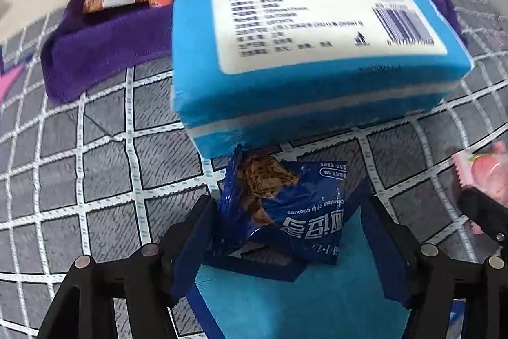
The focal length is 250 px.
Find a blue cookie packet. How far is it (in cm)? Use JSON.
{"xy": [288, 206], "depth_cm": 10.8}
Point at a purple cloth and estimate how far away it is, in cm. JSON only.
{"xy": [90, 47], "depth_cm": 12.0}
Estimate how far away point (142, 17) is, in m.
0.125
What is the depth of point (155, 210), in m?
0.112
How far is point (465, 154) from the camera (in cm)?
12.9
